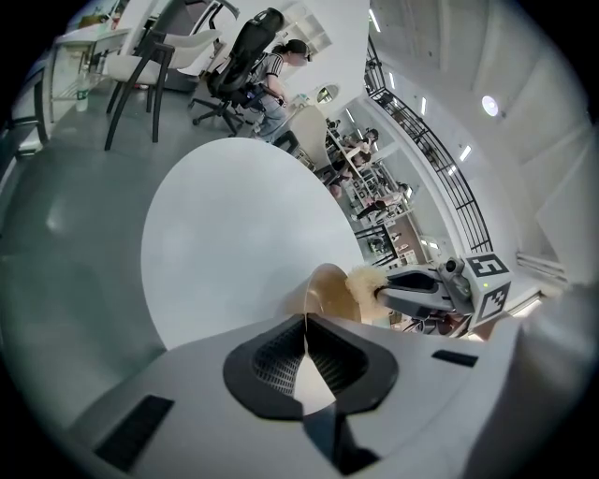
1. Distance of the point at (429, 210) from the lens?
3.48 metres
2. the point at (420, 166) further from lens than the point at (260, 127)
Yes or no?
yes
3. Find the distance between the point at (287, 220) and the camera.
0.22 metres
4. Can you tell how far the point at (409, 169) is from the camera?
3.48 metres
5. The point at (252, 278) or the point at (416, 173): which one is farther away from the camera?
the point at (416, 173)
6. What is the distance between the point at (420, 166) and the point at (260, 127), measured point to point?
4.32 metres
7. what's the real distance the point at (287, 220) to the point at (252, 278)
0.11 metres
